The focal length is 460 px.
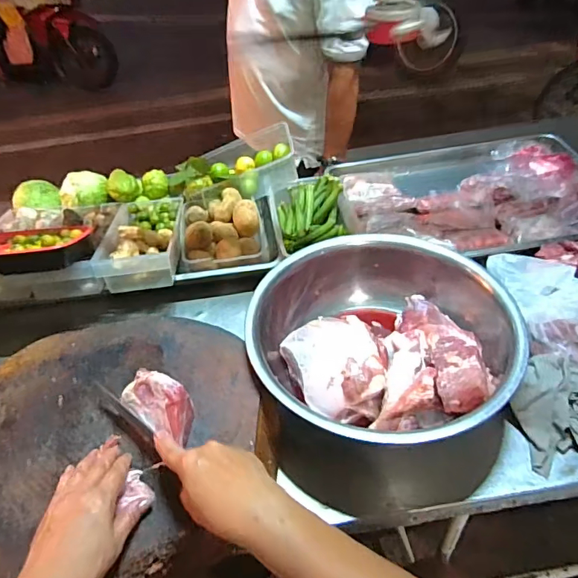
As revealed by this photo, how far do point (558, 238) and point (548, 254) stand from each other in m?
0.052

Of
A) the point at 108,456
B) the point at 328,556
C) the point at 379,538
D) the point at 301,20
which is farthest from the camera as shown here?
the point at 379,538

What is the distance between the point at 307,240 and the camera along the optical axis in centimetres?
90.8

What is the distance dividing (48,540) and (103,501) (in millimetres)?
53

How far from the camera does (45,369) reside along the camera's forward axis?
641mm

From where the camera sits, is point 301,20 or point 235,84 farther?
point 235,84

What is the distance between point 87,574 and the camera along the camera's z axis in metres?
0.408

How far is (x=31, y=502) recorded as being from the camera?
50.4 cm

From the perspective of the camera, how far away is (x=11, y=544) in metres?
0.470

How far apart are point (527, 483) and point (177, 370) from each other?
1.563 feet

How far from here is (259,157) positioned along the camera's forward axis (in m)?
1.052

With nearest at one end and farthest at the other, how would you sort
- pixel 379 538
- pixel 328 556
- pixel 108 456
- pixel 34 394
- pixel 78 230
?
pixel 328 556, pixel 108 456, pixel 34 394, pixel 78 230, pixel 379 538

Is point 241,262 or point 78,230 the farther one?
point 241,262

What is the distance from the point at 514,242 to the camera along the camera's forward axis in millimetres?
870

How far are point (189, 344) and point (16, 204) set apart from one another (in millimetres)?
597

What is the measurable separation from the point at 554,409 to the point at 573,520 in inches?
27.57

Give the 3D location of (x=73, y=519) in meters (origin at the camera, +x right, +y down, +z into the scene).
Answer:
(-0.202, 0.215, 0.433)

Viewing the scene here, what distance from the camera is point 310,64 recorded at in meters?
1.100

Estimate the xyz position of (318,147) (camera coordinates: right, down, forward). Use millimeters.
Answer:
(79, -380, 1244)

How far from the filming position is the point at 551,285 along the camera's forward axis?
0.752 meters

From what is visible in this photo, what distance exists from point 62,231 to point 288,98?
0.675 metres

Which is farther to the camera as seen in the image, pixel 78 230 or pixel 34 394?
pixel 78 230

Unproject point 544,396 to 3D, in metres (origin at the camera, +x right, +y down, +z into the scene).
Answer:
(0.345, 0.144, 0.624)
